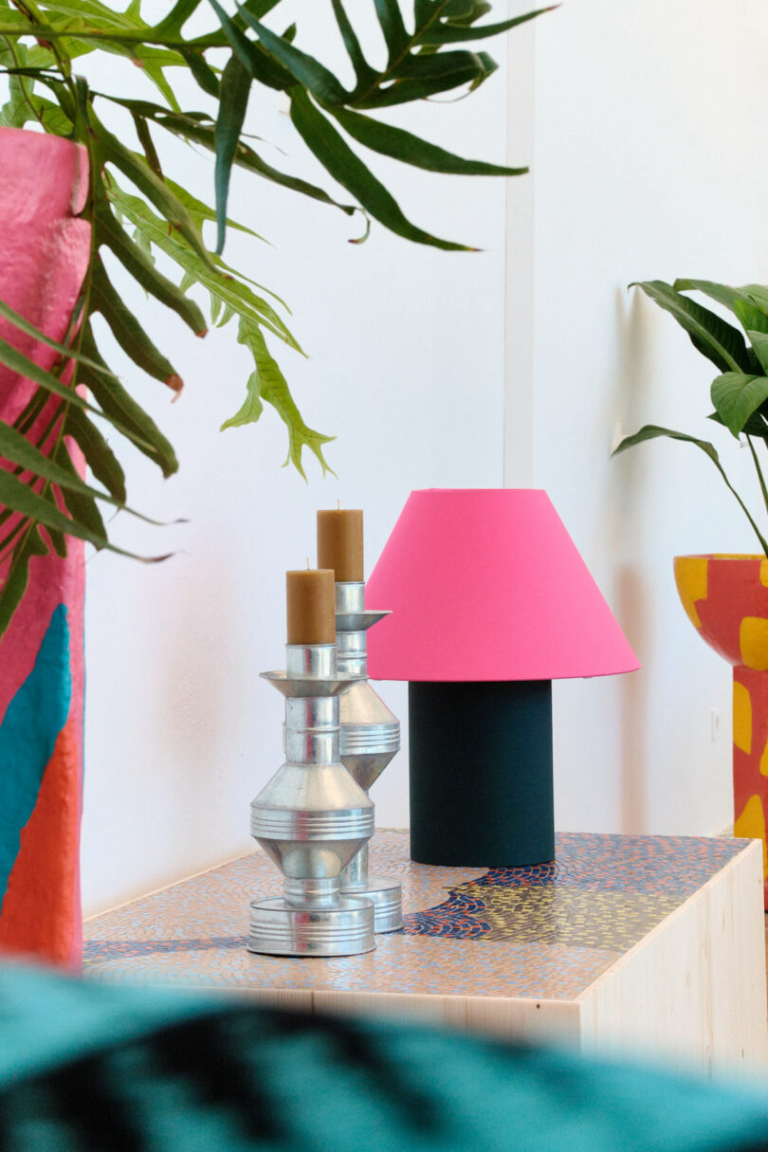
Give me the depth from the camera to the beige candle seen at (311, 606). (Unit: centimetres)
approximately 192.2 cm

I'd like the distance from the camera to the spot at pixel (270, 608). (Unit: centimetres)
approximately 261.6 cm

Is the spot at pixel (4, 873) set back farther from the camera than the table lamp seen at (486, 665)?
no

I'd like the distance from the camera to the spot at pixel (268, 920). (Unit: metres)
approximately 1.947 m

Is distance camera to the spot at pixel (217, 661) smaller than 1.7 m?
no

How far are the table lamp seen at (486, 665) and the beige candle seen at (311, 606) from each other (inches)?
approximately 14.8 in

